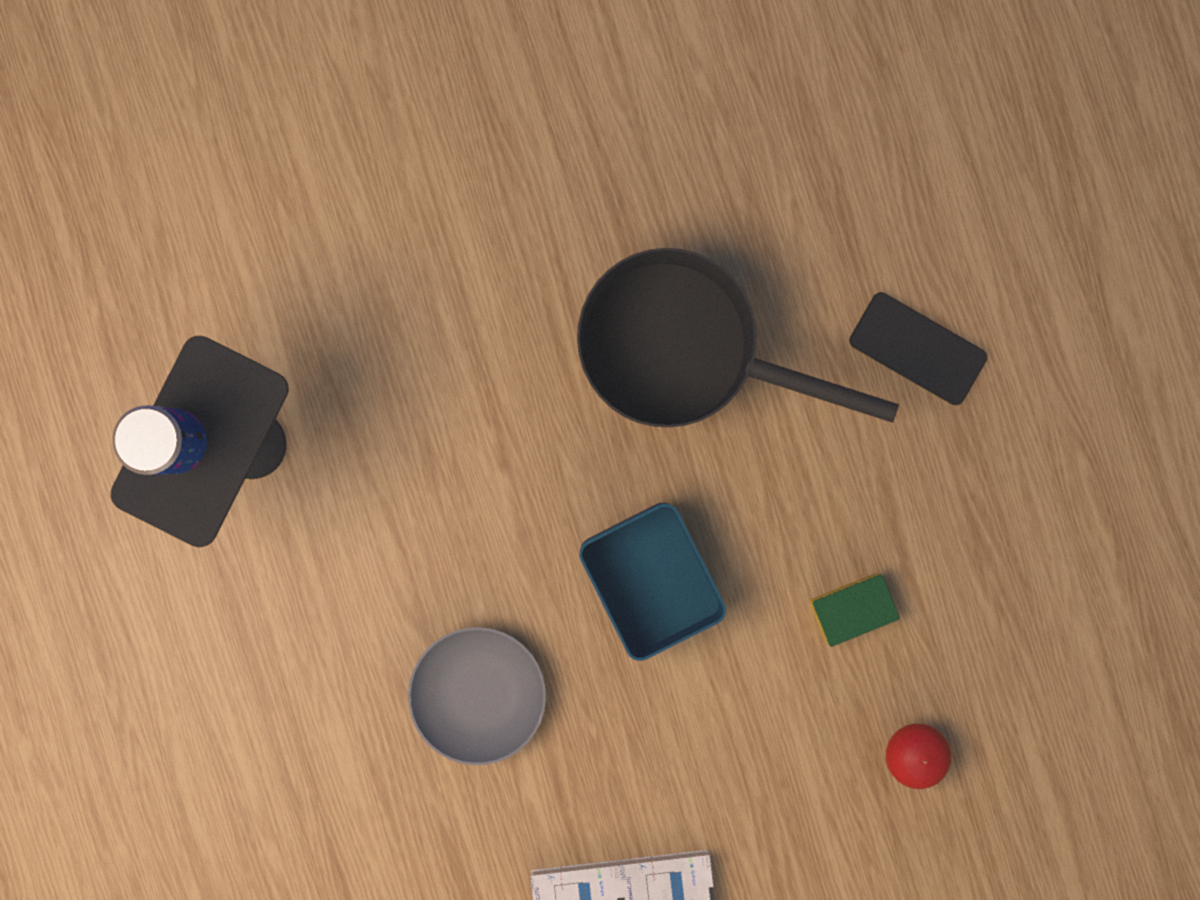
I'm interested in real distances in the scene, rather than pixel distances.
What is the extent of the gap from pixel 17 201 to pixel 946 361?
43.46 inches

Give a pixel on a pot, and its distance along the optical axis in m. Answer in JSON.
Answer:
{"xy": [683, 343], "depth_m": 2.164}

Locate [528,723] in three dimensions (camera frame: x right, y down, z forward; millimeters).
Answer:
(-83, 316, 2141)

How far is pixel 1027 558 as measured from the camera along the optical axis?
7.107ft

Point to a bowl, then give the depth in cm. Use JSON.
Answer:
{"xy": [476, 696], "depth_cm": 216.1}

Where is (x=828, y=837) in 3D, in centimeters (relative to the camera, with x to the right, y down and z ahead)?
(26.7, 45.3, 216.4)

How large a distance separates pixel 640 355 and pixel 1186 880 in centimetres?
88.5

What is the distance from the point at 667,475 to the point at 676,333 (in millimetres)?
166

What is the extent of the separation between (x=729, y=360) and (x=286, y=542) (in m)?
0.561

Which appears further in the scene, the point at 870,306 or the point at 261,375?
the point at 870,306

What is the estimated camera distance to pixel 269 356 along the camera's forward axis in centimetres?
216.8

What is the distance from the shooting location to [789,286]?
2.169 metres

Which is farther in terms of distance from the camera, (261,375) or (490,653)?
(490,653)

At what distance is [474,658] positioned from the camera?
7.090 ft

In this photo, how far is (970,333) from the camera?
7.115ft

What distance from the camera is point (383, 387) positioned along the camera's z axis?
2.168 metres

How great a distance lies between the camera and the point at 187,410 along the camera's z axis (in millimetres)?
1880

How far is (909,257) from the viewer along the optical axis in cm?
216.9
